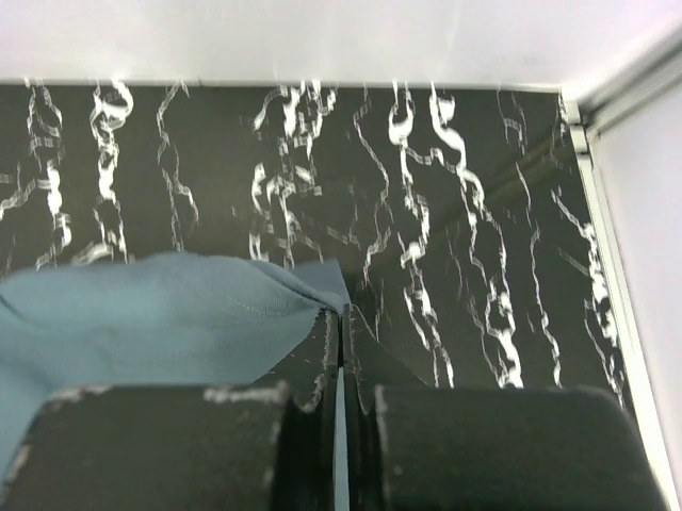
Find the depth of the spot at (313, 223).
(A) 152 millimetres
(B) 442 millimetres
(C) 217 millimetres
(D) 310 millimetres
(D) 310 millimetres
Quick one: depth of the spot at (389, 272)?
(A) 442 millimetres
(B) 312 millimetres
(B) 312 millimetres
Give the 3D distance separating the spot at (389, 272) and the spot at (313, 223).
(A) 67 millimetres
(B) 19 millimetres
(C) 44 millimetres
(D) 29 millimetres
(A) 67 millimetres
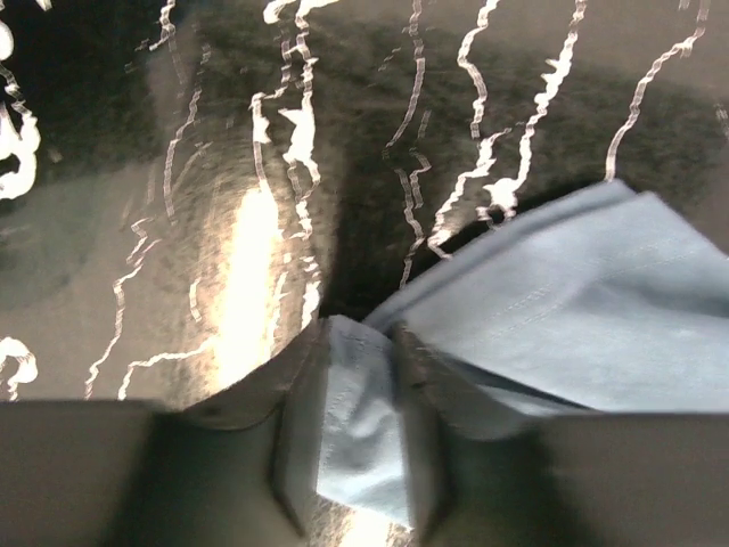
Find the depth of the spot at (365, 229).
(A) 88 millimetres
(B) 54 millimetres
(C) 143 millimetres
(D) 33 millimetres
(C) 143 millimetres
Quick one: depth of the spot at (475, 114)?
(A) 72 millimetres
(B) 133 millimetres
(B) 133 millimetres
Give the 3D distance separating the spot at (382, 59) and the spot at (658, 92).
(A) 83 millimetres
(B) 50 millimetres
(A) 83 millimetres
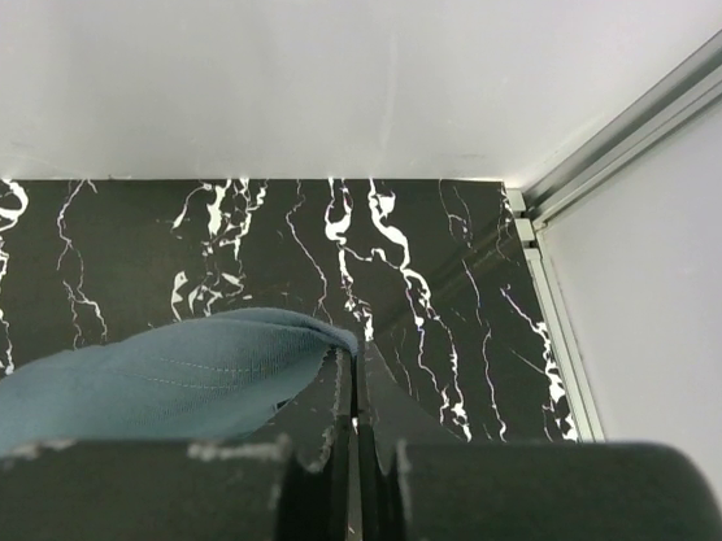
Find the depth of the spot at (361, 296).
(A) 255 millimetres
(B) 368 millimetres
(B) 368 millimetres
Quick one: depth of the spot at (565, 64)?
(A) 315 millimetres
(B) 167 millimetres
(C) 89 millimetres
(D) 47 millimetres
(A) 315 millimetres
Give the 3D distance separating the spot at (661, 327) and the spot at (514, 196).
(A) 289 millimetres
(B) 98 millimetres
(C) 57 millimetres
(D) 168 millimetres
(D) 168 millimetres
